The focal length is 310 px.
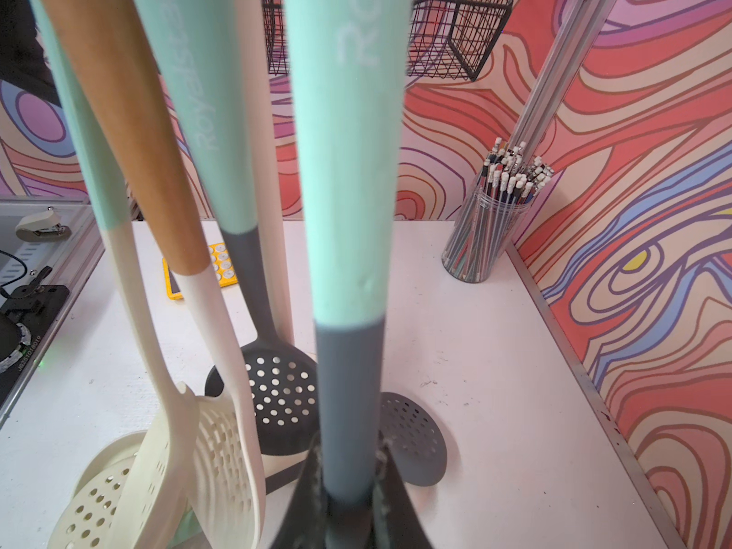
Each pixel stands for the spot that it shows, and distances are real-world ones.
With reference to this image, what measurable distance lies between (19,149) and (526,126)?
85.6cm

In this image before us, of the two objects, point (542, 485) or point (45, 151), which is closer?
point (542, 485)

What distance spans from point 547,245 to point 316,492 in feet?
1.925

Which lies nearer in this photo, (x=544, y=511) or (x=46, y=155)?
(x=544, y=511)

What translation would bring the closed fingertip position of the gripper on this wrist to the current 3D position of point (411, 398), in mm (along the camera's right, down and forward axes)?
(62, 97, 302)

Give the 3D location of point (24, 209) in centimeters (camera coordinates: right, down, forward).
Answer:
(-61.6, -10.9, 50.7)

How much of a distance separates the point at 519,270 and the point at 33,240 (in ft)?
2.726

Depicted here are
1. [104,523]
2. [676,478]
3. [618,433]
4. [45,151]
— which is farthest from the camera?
[45,151]

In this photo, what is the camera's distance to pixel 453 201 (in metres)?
0.669

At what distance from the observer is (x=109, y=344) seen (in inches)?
15.24

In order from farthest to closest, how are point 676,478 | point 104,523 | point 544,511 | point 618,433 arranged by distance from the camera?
1. point 618,433
2. point 676,478
3. point 544,511
4. point 104,523

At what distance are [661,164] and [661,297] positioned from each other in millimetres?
145

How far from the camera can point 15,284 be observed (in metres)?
0.410

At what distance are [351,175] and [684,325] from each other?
480 millimetres

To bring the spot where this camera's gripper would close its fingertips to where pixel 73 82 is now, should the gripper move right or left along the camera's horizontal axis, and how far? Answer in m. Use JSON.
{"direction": "left", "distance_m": 0.079}

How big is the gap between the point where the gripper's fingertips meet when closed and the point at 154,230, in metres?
0.096

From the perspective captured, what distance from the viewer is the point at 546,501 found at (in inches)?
13.74

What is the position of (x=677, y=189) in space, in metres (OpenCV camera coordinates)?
(0.346, -0.089, 0.370)

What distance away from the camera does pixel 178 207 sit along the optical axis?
103 mm

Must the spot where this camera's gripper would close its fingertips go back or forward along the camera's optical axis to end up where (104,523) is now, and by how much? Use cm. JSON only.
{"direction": "forward", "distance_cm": 13.8}

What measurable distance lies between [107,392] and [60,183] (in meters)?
0.413

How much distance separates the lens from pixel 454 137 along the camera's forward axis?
1.858ft

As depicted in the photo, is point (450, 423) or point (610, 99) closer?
point (450, 423)

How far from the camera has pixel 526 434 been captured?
0.390 meters

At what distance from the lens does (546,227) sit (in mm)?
554

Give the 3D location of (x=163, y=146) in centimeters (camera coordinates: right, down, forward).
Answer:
(-6.4, -3.8, 9.2)

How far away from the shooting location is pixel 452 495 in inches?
13.34
